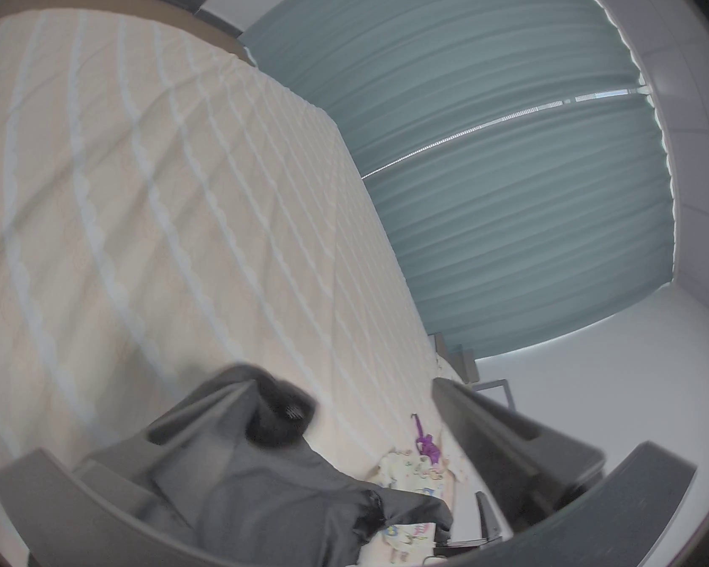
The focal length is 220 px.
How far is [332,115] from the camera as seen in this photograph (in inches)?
47.60

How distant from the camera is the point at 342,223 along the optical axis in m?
0.618

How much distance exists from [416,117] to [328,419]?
151.3cm

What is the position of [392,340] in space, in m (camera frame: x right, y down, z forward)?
(0.129, 0.189, 0.717)

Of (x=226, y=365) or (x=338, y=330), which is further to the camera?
(x=338, y=330)

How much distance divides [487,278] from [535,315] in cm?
55.7

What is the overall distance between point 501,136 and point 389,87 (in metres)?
0.747

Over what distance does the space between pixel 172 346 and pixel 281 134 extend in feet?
1.671

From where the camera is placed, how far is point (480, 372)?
157.6 cm

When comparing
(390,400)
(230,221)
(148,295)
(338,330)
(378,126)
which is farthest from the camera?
(378,126)

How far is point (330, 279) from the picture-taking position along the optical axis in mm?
453

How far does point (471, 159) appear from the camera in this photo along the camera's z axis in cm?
113.0

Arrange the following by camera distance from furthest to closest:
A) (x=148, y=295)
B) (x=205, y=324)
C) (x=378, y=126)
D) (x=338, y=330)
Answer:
(x=378, y=126)
(x=338, y=330)
(x=205, y=324)
(x=148, y=295)

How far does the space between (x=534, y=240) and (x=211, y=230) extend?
1.715 metres

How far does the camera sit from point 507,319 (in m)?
1.521

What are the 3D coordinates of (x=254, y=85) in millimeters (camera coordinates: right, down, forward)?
(-241, -489, 385)

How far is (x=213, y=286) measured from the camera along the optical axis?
216 millimetres

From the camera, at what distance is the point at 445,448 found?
83.8cm

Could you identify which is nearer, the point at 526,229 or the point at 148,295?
the point at 148,295

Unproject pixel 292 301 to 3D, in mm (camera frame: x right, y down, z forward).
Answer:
(-96, 28, 334)

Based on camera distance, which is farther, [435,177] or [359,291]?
[435,177]

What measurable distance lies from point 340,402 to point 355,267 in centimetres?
35.4

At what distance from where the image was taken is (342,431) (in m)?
0.339
